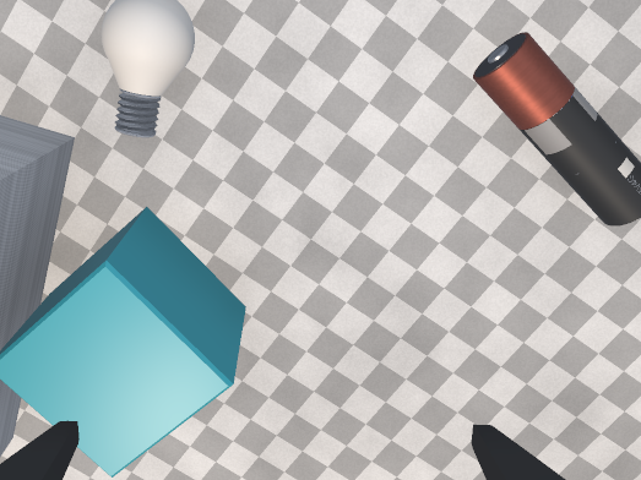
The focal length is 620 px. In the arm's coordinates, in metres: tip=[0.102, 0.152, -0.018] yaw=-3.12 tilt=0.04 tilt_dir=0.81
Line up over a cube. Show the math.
Cube: at (128, 344)
Where the gripper would land: (280, 297)
Offset right in the picture ≈ -0.045 m
Offset up in the picture ≈ 0.010 m (as if seen from straight overhead; perspective puts the point's pixel below the landing spot)
Picture right, in the arm's axes = (cos(yaw), sin(yaw)) = (cos(-3.12), sin(-3.12)) = (-1.000, -0.022)
Picture up, in the arm's axes = (-sin(yaw), cos(yaw)) = (0.022, -1.000)
Move = offset right · picture right + offset up · picture up = -0.045 · (-1.000, -0.022) + 0.010 · (0.022, -1.000) = (0.045, -0.009) m
Goal = tip + move = (0.102, 0.152) + (0.045, -0.009) = (0.147, 0.143) m
Distance to move = √(0.045² + (-0.009)²) = 0.046 m
Lined up before moving (within 0.02 m)? 0.046 ≥ 0.02, so no
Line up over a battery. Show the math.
Battery: at (568, 130)
Where the gripper would land: (280, 297)
Offset right in the picture ≈ 0.091 m
Offset up in the picture ≈ 0.070 m
Picture right, in the arm's axes = (cos(yaw), sin(yaw)) = (cos(-3.12), sin(-3.12)) = (-1.000, -0.022)
Picture up, in the arm's axes = (-sin(yaw), cos(yaw)) = (0.022, -1.000)
Move = offset right · picture right + offset up · picture up = 0.091 · (-1.000, -0.022) + 0.070 · (0.022, -1.000) = (-0.089, -0.072) m
Goal = tip + move = (0.102, 0.152) + (-0.089, -0.072) = (0.013, 0.080) m
Distance to move = √((-0.089)² + (-0.072)²) = 0.114 m
Lined up before moving (within 0.02 m)? 0.114 ≥ 0.02, so no
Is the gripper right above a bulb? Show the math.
Bulb: at (145, 54)
Where the gripper would land: (280, 297)
Offset right in the picture ≈ -0.040 m
Offset up in the picture ≈ 0.093 m
Picture right, in the arm's axes = (cos(yaw), sin(yaw)) = (cos(-3.12), sin(-3.12)) = (-1.000, -0.022)
Picture up, in the arm's axes = (-sin(yaw), cos(yaw)) = (0.022, -1.000)
Move = offset right · picture right + offset up · picture up = -0.040 · (-1.000, -0.022) + 0.093 · (0.022, -1.000) = (0.042, -0.092) m
Goal = tip + move = (0.102, 0.152) + (0.042, -0.092) = (0.144, 0.060) m
Distance to move = √(0.042² + (-0.092)²) = 0.101 m
Lined up (within 0.02 m)? 0.101 ≥ 0.02, so no
